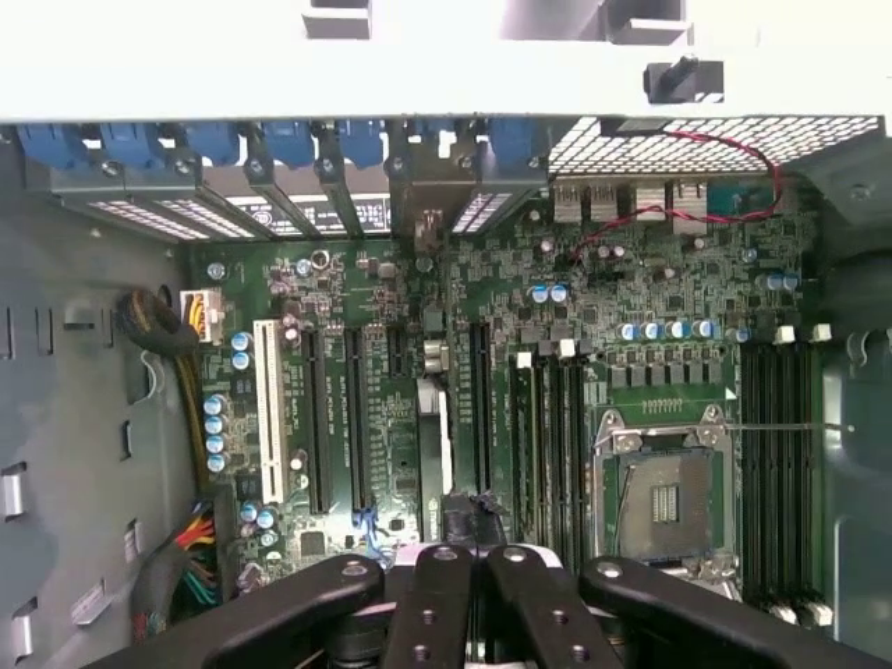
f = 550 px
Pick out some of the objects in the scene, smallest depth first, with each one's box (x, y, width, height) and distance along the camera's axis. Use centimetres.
blue plastic clip: [17, 124, 72, 46], 14.2 cm
blue plastic clip: [100, 123, 64, 47], 14.3 cm
blue plastic clip: [185, 121, 55, 45], 14.6 cm
blue plastic clip: [261, 121, 54, 48], 14.7 cm
blue plastic clip: [337, 120, 46, 49], 15.1 cm
blue plastic clip: [488, 118, 47, 51], 15.2 cm
red wire: [571, 131, 212, 128], 24.4 cm
white PCI slot: [254, 321, 33, 182], 25.6 cm
blue capacitor: [205, 415, 19, 20], 25.8 cm
blue capacitor: [205, 435, 19, 18], 25.8 cm
blue capacitor: [231, 332, 21, 19], 25.9 cm
blue capacitor: [231, 351, 20, 20], 25.9 cm
blue capacitor: [240, 502, 19, 21], 26.2 cm
blue capacitor: [256, 507, 20, 23], 26.3 cm
black memory slot: [301, 330, 31, 184], 26.8 cm
black memory slot: [344, 328, 28, 182], 26.8 cm
blue capacitor: [530, 284, 19, 20], 26.9 cm
green computer motherboard: [191, 197, 624, 383], 27.0 cm
black memory slot: [468, 323, 24, 169], 27.2 cm

